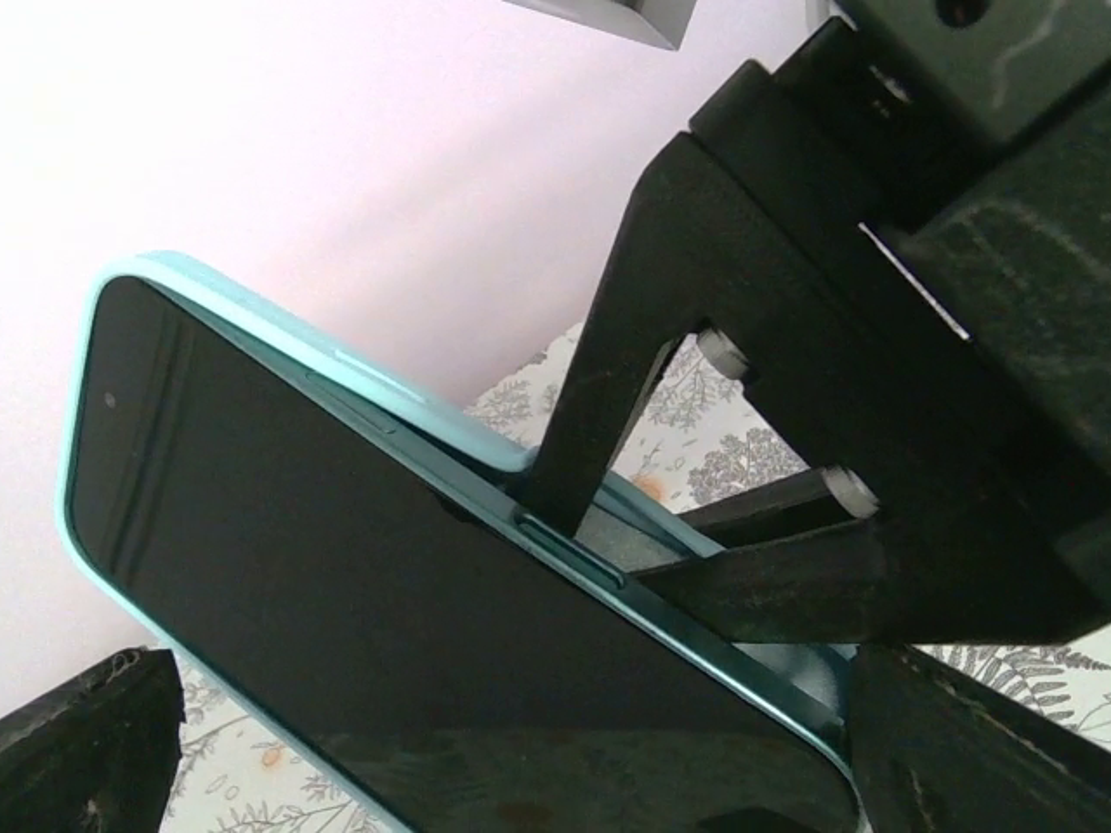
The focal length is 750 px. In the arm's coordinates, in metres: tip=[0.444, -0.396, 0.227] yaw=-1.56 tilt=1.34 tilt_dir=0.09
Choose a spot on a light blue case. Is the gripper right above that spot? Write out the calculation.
Light blue case: pixel (328, 361)
Going straight down, the gripper lands at: (578, 799)
Offset right in the picture ≈ -0.022 m
Offset up in the picture ≈ 0.045 m
Picture right, in the arm's axes = (cos(yaw), sin(yaw)) = (cos(-1.56), sin(-1.56)) = (0.011, -1.000)
Picture up, in the arm's axes = (-sin(yaw), cos(yaw)) = (1.000, 0.011)
Move = offset right × picture right + offset up × picture up = -0.022 × (0.011, -1.000) + 0.045 × (1.000, 0.011) = (0.045, 0.022) m
Goal = tip + move = (0.444, -0.396) + (0.045, 0.022) = (0.489, -0.374) m
Length of the move = √(0.045² + 0.022²) = 0.050 m
Lined up (within 0.02 m)? 0.050 ≥ 0.02, so no
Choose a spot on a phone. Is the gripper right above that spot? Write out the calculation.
Phone: pixel (363, 573)
Going straight down, the gripper lands at: (578, 799)
Offset right in the picture ≈ -0.027 m
Offset up in the picture ≈ 0.026 m
Picture right, in the arm's axes = (cos(yaw), sin(yaw)) = (cos(-1.56), sin(-1.56)) = (0.011, -1.000)
Picture up, in the arm's axes = (-sin(yaw), cos(yaw)) = (1.000, 0.011)
Move = offset right × picture right + offset up × picture up = -0.027 × (0.011, -1.000) + 0.026 × (1.000, 0.011) = (0.026, 0.027) m
Goal = tip + move = (0.444, -0.396) + (0.026, 0.027) = (0.470, -0.369) m
Length of the move = √(0.026² + 0.027²) = 0.037 m
Lined up (within 0.02 m)? 0.037 ≥ 0.02, so no
